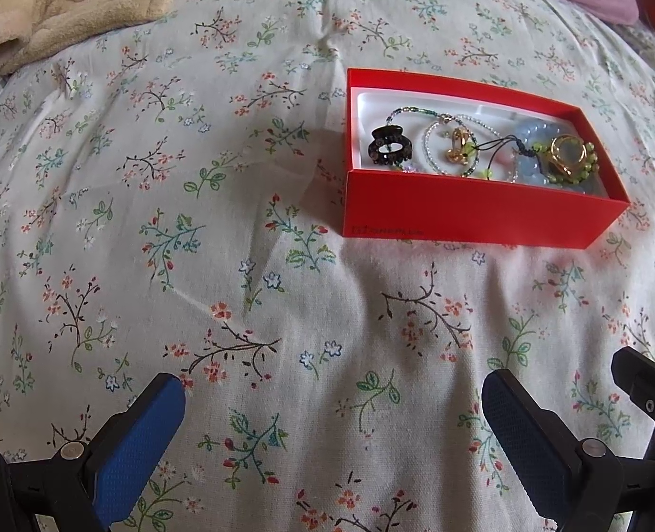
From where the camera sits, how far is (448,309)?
0.18 m

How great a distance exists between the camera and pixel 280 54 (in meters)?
0.29

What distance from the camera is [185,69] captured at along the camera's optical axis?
282 mm

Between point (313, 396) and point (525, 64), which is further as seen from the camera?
point (525, 64)

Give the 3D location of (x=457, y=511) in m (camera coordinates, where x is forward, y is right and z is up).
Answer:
(0.132, 0.063, -0.120)

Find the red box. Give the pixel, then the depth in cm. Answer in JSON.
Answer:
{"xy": [473, 206], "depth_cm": 17.3}

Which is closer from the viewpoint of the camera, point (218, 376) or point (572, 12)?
point (218, 376)

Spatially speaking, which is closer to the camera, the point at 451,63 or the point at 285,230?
the point at 285,230

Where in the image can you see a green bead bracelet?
(574, 172)

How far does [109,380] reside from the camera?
16.0cm

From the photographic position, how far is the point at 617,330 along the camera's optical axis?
16.9 centimetres

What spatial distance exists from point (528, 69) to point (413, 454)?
37.2cm

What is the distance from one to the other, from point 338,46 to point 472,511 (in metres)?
0.37

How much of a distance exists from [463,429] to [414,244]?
109mm

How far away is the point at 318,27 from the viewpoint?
11.68 inches

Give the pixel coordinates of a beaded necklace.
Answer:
(431,136)

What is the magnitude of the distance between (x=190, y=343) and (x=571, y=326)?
222mm

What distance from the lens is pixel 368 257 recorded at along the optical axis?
0.20 metres

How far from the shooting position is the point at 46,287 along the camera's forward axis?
191 mm

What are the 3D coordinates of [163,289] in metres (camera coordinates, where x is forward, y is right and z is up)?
(0.186, -0.094, -0.013)

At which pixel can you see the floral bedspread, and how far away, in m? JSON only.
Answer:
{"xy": [239, 184], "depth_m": 0.215}
